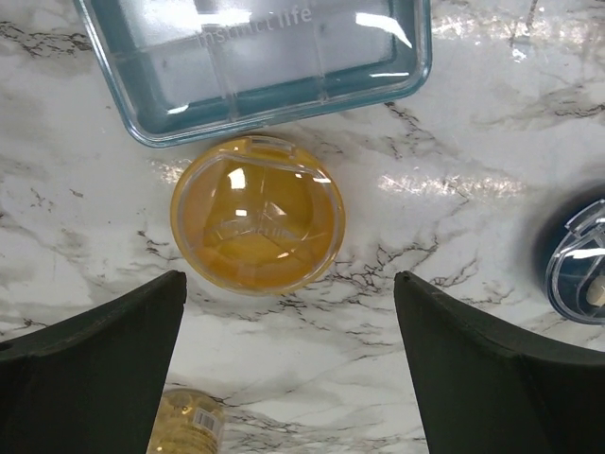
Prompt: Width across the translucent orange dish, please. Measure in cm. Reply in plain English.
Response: The translucent orange dish measures 7 cm across.

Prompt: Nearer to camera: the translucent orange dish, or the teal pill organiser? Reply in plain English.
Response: Weighing the translucent orange dish against the teal pill organiser for camera distance, the nearer is the teal pill organiser.

